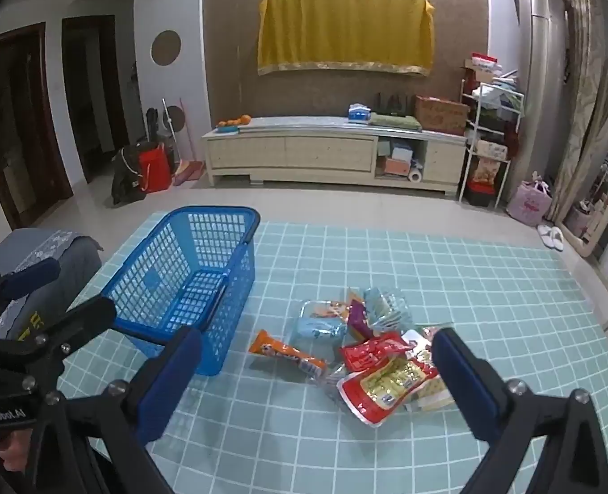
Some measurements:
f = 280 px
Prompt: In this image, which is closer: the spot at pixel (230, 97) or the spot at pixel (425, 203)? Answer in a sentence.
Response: The spot at pixel (425, 203) is closer to the camera.

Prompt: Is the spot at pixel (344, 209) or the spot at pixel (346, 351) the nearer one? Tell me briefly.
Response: The spot at pixel (346, 351), I think.

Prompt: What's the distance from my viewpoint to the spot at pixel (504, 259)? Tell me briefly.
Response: Close to 48.6 cm.

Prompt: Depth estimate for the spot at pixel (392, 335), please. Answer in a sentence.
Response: Its depth is about 34.5 cm.

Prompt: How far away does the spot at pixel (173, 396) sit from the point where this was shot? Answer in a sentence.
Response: That's 7.3 cm.

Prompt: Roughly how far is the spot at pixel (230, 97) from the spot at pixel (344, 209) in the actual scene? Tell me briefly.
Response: Straight line: 121.2 cm.

